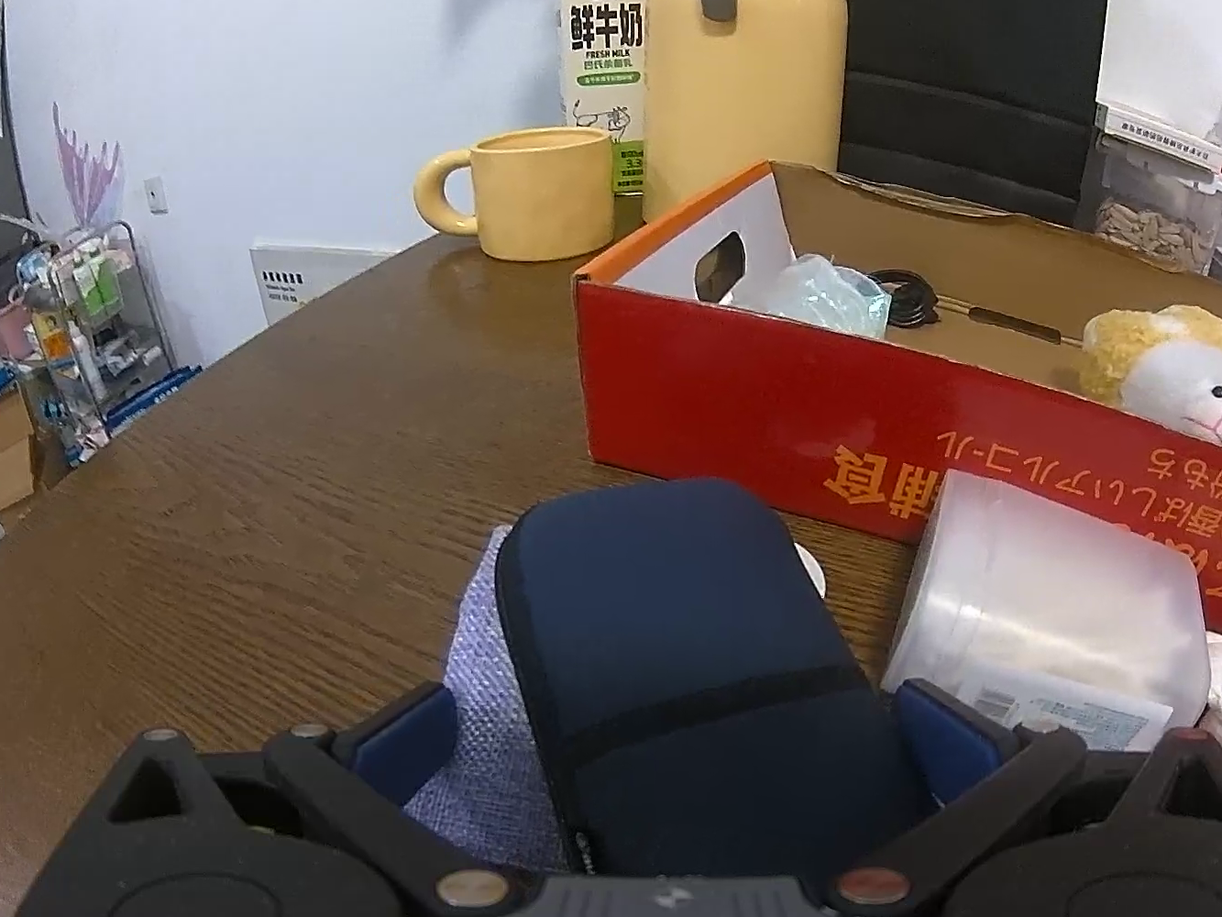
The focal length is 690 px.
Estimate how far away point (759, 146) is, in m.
0.388
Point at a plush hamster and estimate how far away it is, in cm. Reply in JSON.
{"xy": [1203, 385], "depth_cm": 19.3}
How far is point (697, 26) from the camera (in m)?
0.340
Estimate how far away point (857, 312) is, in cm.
23.5
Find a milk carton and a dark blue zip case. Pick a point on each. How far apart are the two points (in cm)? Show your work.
Milk carton: at (602, 62), depth ≈ 45.9 cm
Dark blue zip case: at (679, 641), depth ≈ 13.3 cm
Gap across the image ≈ 39.6 cm
Depth gap = 45.9 - 13.3 = 32.6 cm
Straight-line distance = √(gap across the image² + depth gap²) = √(39.6² + 32.6²) = 51.3 cm
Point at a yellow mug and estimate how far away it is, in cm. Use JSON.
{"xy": [533, 192], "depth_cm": 38.3}
